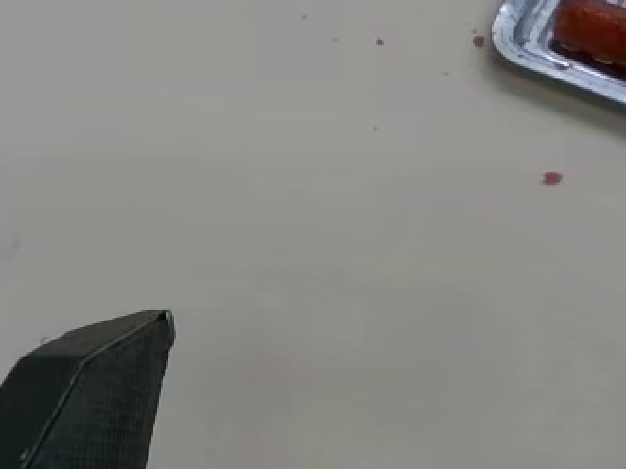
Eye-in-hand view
The segment joining the surface at column 420, row 52 and the surface at column 21, row 277 has a length of fifteen centimetres.
Out of the surface at column 420, row 52 and the surface at column 579, row 227, the one further from the camera is the surface at column 420, row 52.
Of the surface at column 437, row 95 and the surface at column 560, row 352, the camera is closer to the surface at column 560, row 352.
The distance between the lens and the surface at column 21, row 277 is twenty-three centimetres.
The estimated depth of the surface at column 337, row 371 from the camera is twenty centimetres.
The range from the camera to the surface at column 322, row 237 is twenty-three centimetres.
The distance from the surface at column 579, row 227 to the surface at column 437, row 95 is seven centimetres.
